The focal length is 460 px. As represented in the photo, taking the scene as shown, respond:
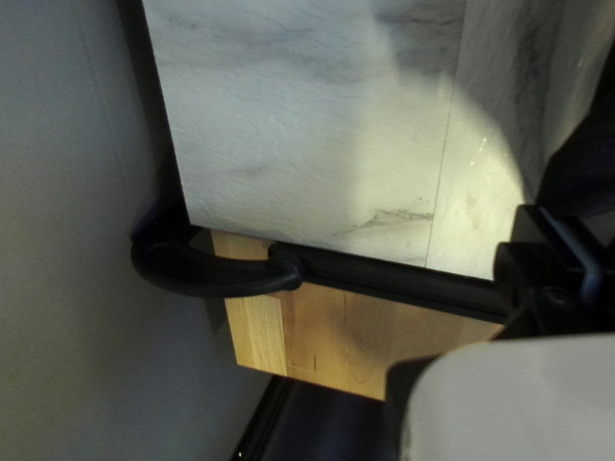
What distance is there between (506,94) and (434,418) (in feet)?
0.59

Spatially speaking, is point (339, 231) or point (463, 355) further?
point (339, 231)

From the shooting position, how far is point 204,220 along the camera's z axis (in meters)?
0.31

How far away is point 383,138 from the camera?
0.24 metres

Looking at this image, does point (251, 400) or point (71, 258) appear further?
point (251, 400)

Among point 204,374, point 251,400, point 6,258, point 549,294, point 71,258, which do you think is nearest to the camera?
point 549,294

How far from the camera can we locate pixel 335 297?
0.33 m

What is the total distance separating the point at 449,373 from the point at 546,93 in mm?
173

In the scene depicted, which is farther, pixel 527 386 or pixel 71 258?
pixel 71 258

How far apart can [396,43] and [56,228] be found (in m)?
0.20

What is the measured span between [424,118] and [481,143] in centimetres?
3.0

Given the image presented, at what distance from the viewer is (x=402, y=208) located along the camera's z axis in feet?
0.84

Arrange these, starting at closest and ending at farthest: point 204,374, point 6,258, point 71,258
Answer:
point 6,258 < point 71,258 < point 204,374

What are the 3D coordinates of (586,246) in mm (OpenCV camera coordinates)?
(75, 4, 118)

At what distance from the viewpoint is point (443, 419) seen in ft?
0.21

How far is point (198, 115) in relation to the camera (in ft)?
0.87

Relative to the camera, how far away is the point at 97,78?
0.26 metres

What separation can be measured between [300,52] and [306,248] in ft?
0.40

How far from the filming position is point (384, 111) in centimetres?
22.8

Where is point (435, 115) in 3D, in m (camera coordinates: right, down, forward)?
(0.062, -0.056, 0.220)

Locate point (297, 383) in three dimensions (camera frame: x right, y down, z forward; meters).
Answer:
(-0.014, 0.221, 0.666)

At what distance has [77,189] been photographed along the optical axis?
0.871ft

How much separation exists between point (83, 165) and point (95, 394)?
0.15 m
